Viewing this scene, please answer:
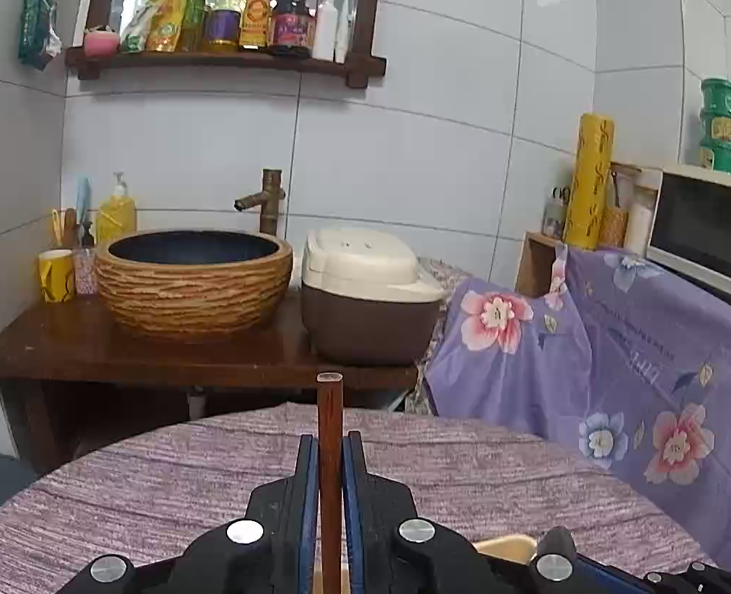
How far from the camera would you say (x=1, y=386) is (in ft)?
2.043

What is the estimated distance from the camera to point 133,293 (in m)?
0.634

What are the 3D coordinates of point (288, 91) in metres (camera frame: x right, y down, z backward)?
(-0.178, -0.503, -0.983)

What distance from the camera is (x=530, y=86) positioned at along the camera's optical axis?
3.676ft

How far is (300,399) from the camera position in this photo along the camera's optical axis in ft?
2.402

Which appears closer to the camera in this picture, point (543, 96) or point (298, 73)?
point (298, 73)

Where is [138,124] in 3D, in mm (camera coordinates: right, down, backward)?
(-536, -430, -911)

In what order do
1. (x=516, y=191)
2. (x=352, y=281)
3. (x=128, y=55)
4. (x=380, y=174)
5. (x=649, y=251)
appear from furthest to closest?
(x=516, y=191)
(x=380, y=174)
(x=649, y=251)
(x=128, y=55)
(x=352, y=281)

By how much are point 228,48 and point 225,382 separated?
0.721 m

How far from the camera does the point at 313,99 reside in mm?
1006

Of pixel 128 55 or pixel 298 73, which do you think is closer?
pixel 128 55

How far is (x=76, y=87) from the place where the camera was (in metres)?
0.834

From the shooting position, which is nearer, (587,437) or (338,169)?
(587,437)

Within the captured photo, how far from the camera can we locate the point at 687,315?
0.696 metres

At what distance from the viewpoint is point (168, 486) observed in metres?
0.379

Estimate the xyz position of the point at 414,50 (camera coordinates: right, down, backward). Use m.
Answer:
(0.138, -0.641, -1.021)

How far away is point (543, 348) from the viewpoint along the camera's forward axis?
77.3 centimetres

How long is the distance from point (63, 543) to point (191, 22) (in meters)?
1.000

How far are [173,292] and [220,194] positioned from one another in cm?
45.6

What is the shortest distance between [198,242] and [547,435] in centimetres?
81.3

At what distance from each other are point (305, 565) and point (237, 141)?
3.466ft

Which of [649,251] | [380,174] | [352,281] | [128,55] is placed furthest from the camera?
[380,174]

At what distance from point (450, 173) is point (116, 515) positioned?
108.3cm
